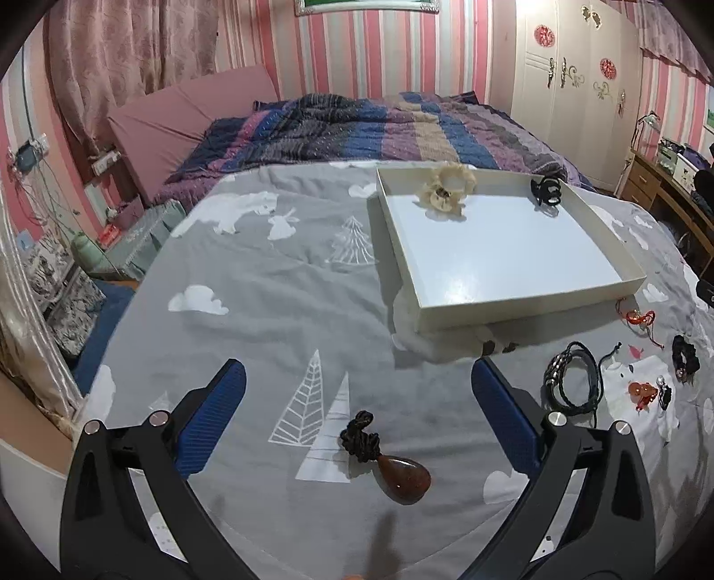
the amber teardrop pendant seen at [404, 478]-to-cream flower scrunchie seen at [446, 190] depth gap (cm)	19.7
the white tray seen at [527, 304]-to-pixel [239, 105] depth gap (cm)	150.7
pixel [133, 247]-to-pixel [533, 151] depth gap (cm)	22.1
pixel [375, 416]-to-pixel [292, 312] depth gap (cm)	6.1
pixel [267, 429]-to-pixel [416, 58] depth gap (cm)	177.5
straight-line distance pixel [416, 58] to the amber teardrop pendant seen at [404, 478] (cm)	297.1
